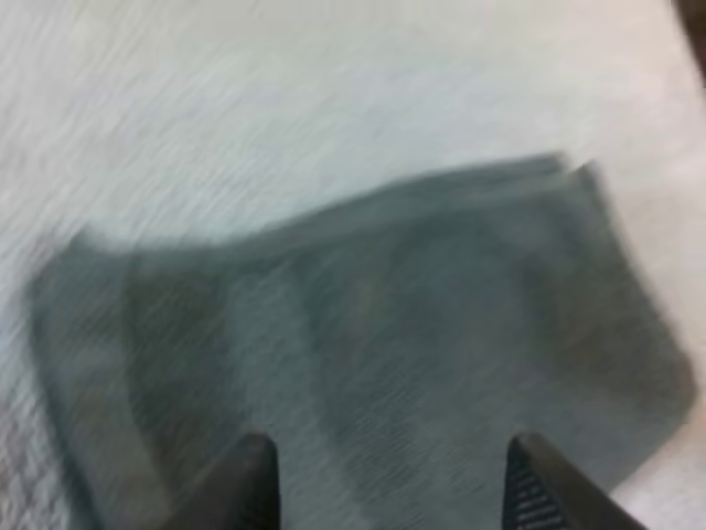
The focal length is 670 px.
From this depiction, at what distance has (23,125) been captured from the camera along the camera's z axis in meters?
0.16

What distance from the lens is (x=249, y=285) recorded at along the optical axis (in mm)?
182

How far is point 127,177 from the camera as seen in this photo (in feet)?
0.56

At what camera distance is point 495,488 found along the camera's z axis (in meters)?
0.21

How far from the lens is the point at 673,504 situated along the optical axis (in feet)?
0.89

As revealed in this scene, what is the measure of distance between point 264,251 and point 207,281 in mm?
20

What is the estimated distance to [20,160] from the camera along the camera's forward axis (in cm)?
15.5

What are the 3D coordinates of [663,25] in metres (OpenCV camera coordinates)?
(0.181, -0.154, 0.415)

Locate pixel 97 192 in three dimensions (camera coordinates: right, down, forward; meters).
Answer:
(-0.065, -0.020, 0.164)

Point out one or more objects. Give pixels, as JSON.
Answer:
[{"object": "towel", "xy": [376, 321]}]

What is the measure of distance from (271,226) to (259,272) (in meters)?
0.01

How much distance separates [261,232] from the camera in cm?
19.0

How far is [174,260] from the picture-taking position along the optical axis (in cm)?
17.1

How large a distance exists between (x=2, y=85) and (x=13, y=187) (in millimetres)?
25
